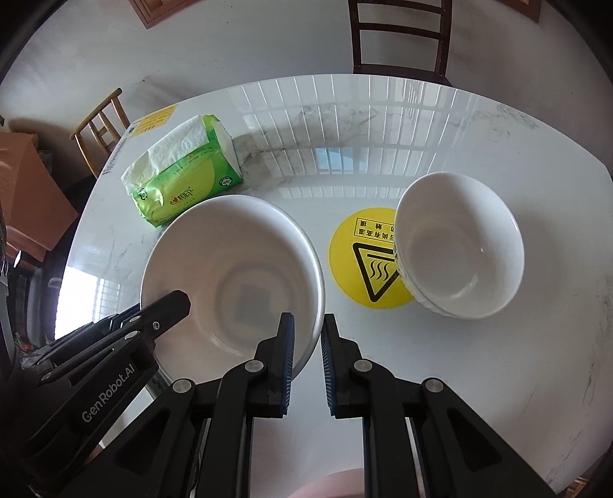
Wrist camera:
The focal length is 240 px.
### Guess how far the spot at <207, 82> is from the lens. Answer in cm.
76.5 cm

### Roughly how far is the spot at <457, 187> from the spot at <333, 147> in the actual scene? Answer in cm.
15.3 cm

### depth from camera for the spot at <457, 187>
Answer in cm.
15.8 cm

